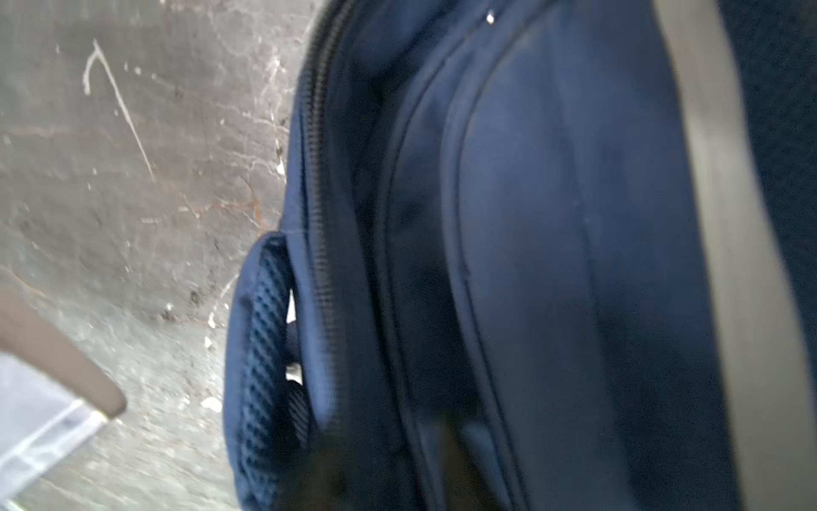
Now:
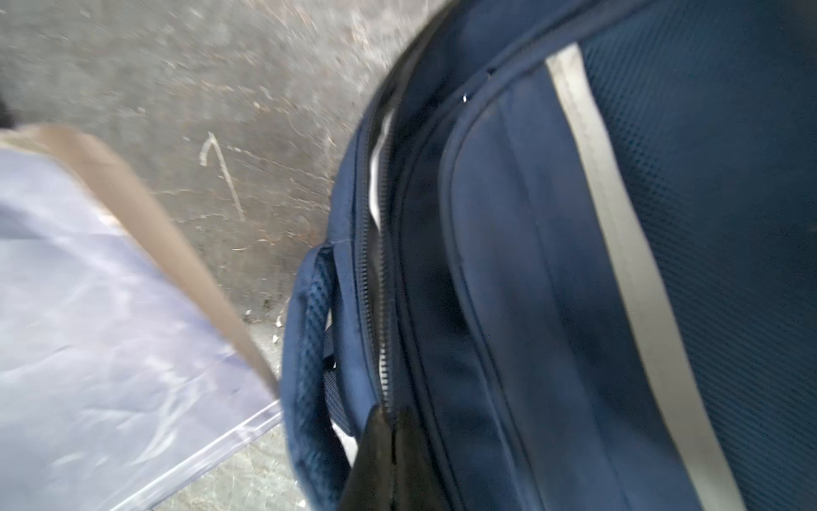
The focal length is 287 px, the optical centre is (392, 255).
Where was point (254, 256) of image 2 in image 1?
[173, 231]
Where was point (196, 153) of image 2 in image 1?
[75, 73]
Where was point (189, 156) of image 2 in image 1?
[65, 78]
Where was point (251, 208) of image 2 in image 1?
[164, 162]
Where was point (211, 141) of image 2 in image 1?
[95, 55]
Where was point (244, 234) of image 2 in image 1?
[156, 199]
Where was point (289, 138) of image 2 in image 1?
[216, 57]
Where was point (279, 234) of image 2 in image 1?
[207, 202]
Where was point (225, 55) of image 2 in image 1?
out of view
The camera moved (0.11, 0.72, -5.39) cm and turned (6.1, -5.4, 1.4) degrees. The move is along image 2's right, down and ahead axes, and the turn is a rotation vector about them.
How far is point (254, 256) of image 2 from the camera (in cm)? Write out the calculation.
Same point in image 1: (173, 231)
Lens distortion: small
With the camera's turn undone = (173, 231) rotated by (-6.1, 5.4, -1.4) degrees = (213, 267)
Shift in x = 213 - 254 = -41 px
Pixels from centre = 213 - 392 = -179 px
Depth = (focal length · move right - pixels from centre · move ahead) / shift = (287 · 0.11 - (-179) · (-5.39)) / (-41) = (31.57 - 964.81) / (-41) = -933.24 / (-41) = 22.8 cm
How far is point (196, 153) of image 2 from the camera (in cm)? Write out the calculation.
Same point in image 1: (75, 73)
Lens distortion: small, but non-square pixels can throw off triangulation
Depth by eye ≈ 23.2 cm
